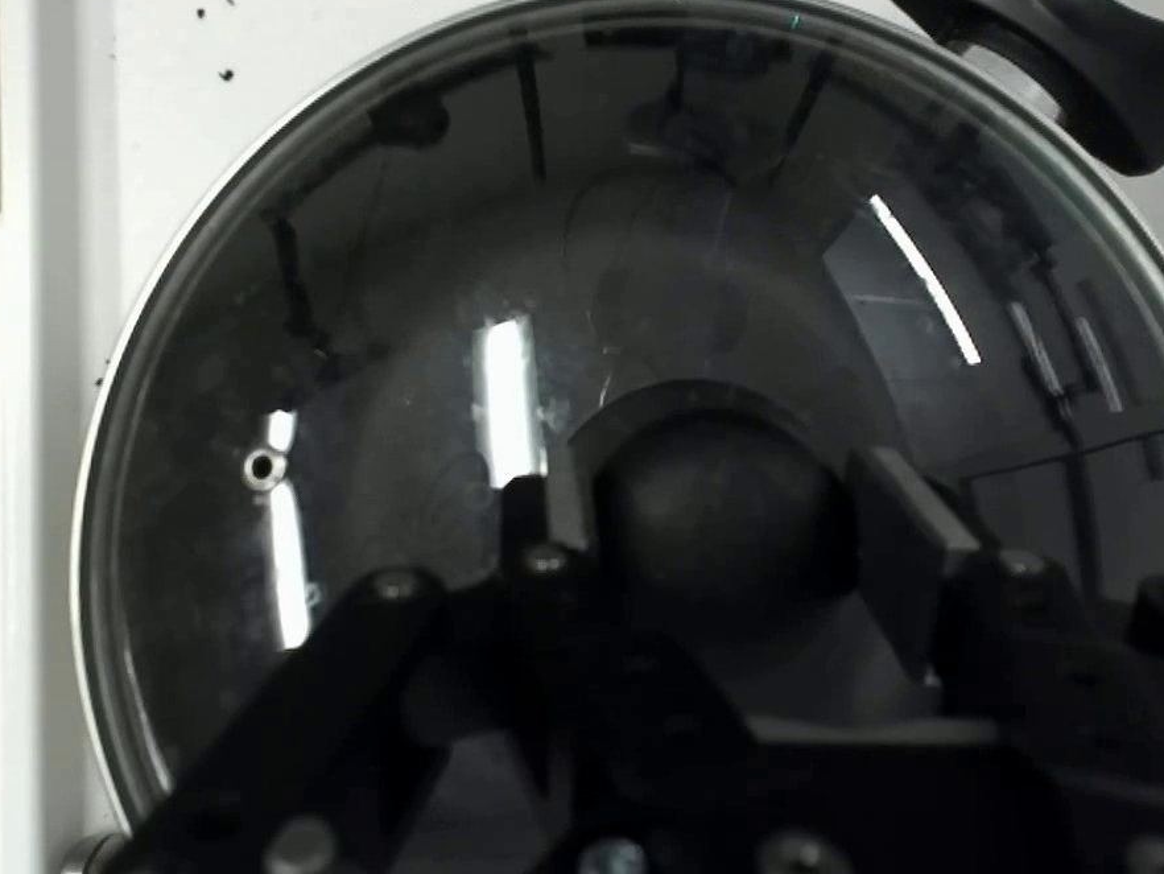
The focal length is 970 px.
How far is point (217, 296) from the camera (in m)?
0.211
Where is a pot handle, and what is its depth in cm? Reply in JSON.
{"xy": [1136, 73], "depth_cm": 22.3}
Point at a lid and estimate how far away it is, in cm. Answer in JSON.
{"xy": [661, 182], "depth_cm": 22.2}
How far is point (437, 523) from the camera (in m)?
0.207
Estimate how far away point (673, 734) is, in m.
0.088
